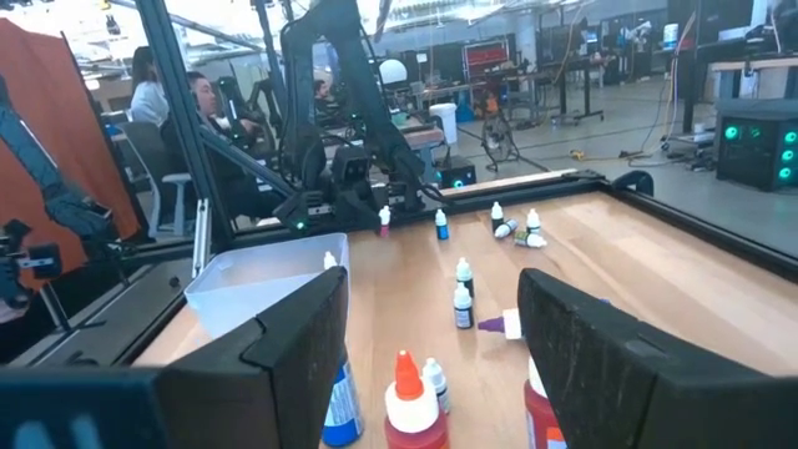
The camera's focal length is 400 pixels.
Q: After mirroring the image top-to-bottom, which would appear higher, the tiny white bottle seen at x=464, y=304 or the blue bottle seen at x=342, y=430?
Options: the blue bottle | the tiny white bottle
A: the blue bottle
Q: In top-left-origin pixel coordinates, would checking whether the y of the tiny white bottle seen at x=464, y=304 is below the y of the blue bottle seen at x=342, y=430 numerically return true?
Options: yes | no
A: yes
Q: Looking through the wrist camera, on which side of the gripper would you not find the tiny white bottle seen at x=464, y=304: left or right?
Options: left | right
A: left
